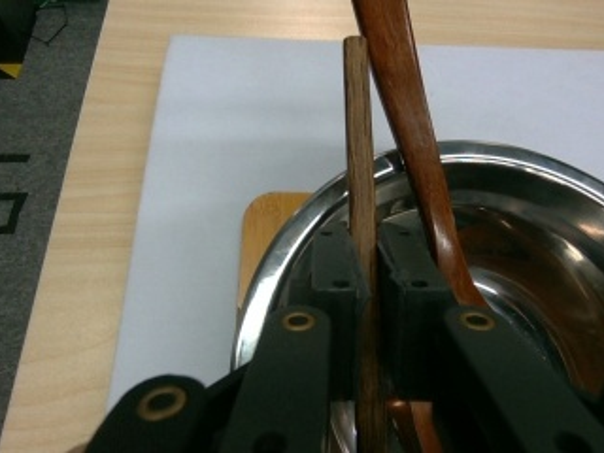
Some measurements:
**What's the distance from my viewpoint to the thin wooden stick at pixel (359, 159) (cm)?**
about 9.3 cm

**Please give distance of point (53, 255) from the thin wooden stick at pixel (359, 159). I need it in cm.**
about 15.1 cm

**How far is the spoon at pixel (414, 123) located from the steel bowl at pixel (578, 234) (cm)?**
about 7.5 cm

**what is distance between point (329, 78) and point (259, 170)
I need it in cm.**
about 6.4 cm

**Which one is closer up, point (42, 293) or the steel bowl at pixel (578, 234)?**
the steel bowl at pixel (578, 234)

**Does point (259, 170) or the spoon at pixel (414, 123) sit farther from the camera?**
point (259, 170)

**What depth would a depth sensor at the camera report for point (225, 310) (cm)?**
about 15.3 cm

